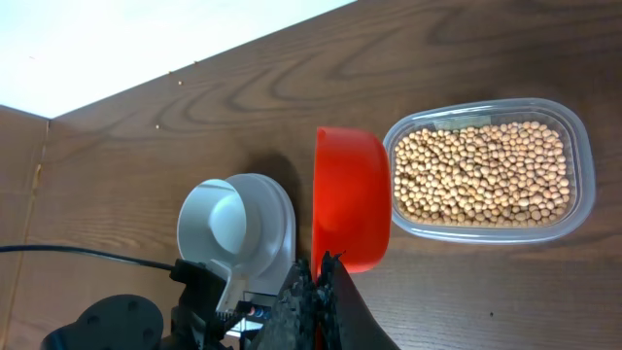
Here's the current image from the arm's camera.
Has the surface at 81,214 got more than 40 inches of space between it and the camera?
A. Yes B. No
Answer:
B
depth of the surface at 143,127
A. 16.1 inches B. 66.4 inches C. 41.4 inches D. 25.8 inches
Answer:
D
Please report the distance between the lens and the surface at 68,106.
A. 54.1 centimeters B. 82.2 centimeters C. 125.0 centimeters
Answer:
B
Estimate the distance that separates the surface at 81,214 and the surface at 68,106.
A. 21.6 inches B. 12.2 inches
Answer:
B
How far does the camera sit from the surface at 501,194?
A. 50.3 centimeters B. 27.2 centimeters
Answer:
B
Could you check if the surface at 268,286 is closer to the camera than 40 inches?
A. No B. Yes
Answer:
B
